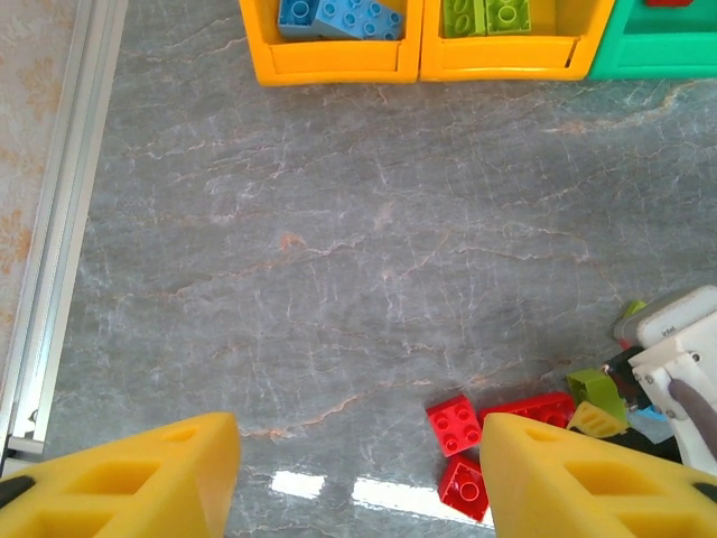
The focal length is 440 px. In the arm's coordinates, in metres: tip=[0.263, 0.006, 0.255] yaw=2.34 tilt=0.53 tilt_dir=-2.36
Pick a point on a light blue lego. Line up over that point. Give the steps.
Light blue lego: at (342, 19)
Going straight down, the gripper lands at: (366, 341)
Error right in the image ~ -0.013 m
Error up in the image ~ 0.235 m
Image right, in the arm's axes = (cos(yaw), sin(yaw)) = (cos(2.34), sin(2.34)) = (-0.696, 0.718)
Image up, in the arm's axes = (-sin(yaw), cos(yaw)) = (-0.718, -0.696)
Move = error right * image right + error up * image up = -0.013 * (-0.696, 0.718) + 0.235 * (-0.718, -0.696) = (-0.160, -0.173) m
New position = tip + move = (0.263, 0.006) + (-0.160, -0.173) = (0.103, -0.167) m
Distance to move = sqrt((-0.160)**2 + (-0.173)**2) = 0.236 m
Lined up before the move (within 0.02 m)? 0.236 >= 0.02, so no
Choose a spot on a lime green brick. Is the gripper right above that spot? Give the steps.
Lime green brick: at (462, 27)
Going straight down, the gripper lands at: (366, 341)
Error right in the image ~ 0.076 m
Error up in the image ~ 0.234 m
Image right, in the arm's axes = (cos(yaw), sin(yaw)) = (cos(2.34), sin(2.34)) = (-0.696, 0.718)
Image up, in the arm's axes = (-sin(yaw), cos(yaw)) = (-0.718, -0.696)
Move = error right * image right + error up * image up = 0.076 * (-0.696, 0.718) + 0.234 * (-0.718, -0.696) = (-0.221, -0.108) m
New position = tip + move = (0.263, 0.006) + (-0.221, -0.108) = (0.042, -0.102) m
Distance to move = sqrt((-0.221)**2 + (-0.108)**2) = 0.246 m
Lined up (within 0.02 m)? 0.246 >= 0.02, so no
